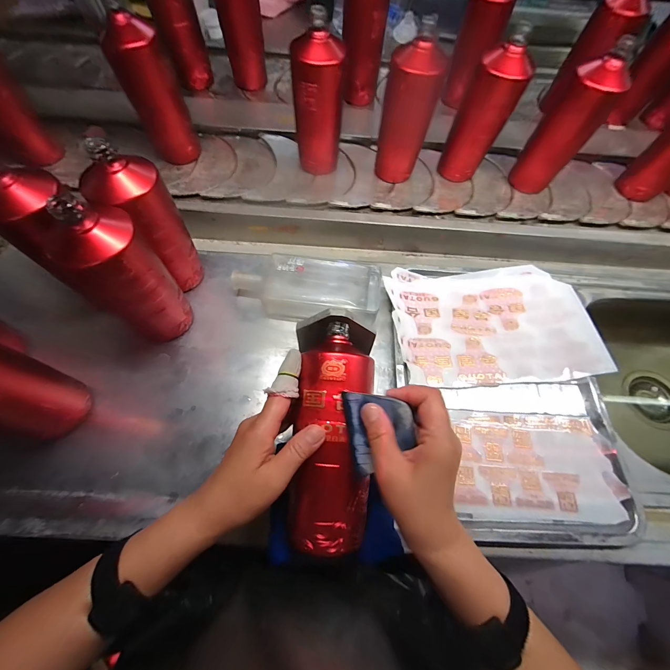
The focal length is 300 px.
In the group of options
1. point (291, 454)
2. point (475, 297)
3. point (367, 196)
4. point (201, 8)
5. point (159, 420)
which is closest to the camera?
point (291, 454)

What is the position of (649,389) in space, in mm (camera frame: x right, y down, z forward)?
(563, 98, 533)

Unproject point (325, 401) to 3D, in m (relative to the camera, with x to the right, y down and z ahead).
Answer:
(-0.009, 0.062, 0.277)

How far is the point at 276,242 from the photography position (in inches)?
22.13

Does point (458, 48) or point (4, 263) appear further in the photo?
point (458, 48)

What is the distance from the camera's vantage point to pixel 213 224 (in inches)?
21.04

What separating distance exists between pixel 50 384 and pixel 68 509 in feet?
0.473

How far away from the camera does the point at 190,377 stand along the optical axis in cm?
41.6

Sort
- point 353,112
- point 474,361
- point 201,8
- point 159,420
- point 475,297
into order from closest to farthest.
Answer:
point 159,420, point 474,361, point 475,297, point 353,112, point 201,8

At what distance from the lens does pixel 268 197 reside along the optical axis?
544 mm

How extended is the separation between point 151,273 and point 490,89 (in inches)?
21.13

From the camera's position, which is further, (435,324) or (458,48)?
(458,48)

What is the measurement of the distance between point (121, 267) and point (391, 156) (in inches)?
18.43

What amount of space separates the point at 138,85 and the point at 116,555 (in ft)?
2.002

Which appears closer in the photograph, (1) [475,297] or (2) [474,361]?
(2) [474,361]

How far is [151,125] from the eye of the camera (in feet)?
1.608

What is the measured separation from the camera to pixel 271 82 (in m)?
0.696

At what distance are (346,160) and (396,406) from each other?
523 mm

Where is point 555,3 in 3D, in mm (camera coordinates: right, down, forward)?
(693, -1043, 937)

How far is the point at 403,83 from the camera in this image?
1.433 feet

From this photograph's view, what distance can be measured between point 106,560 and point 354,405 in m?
0.239

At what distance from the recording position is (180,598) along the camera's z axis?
0.260 meters

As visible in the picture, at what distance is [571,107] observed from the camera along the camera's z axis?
45.5cm
